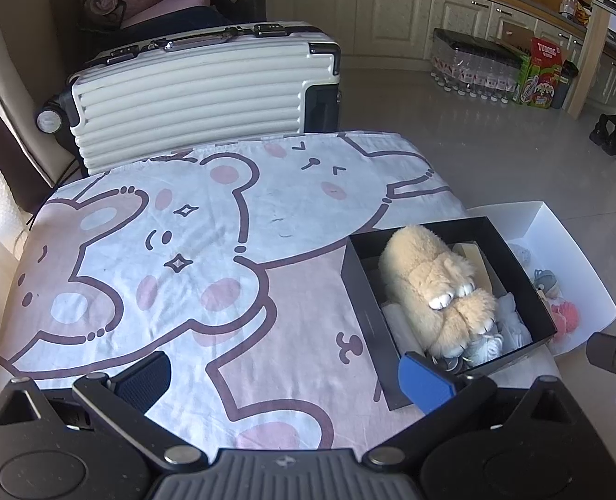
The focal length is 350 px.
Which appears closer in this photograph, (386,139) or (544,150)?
(386,139)

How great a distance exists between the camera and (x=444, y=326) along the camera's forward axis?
31.2 centimetres

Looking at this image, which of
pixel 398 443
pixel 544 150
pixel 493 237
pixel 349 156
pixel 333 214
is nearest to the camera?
pixel 398 443

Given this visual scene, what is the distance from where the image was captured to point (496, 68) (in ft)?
3.86

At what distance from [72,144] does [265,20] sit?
0.95 meters

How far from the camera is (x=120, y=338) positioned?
350mm

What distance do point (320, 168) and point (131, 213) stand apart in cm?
31.2

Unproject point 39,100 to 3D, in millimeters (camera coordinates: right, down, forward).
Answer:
(-460, -277, 427)

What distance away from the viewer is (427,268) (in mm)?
335

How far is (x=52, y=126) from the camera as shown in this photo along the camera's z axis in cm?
45.1

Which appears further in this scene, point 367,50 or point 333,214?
point 367,50

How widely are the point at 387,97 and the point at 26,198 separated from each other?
1183 millimetres

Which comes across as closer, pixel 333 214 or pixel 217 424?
pixel 217 424

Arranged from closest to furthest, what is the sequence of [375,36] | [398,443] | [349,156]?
[398,443], [349,156], [375,36]

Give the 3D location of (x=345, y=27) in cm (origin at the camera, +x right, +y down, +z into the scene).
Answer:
(16.9, -92.3, 121.7)

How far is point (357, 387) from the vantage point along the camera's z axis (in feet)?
1.08

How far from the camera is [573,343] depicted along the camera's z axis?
20.59 inches

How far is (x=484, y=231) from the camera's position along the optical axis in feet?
1.36

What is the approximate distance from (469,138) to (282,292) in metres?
0.97

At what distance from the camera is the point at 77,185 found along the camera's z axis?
52.7 centimetres

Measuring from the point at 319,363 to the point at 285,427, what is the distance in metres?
0.08

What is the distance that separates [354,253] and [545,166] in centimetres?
106.8

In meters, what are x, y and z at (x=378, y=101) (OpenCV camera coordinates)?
(0.260, -0.542, 1.159)
